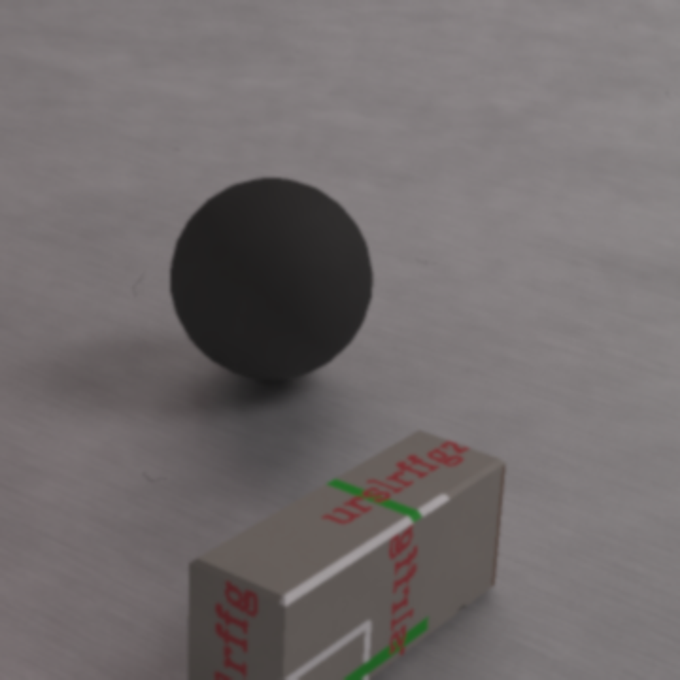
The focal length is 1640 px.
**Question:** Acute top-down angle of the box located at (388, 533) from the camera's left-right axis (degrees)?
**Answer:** ~53 degrees

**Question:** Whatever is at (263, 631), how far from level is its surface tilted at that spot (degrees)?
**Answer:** ~90 degrees

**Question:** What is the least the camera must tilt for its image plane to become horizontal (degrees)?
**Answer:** ~67 degrees

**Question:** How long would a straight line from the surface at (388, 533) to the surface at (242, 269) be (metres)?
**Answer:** ~0.098 m

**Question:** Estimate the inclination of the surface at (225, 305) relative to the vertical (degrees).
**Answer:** ~3 degrees

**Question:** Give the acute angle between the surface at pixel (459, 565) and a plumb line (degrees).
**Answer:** ~0 degrees

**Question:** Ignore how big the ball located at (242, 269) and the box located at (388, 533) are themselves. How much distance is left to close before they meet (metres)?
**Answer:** ~0.060 m

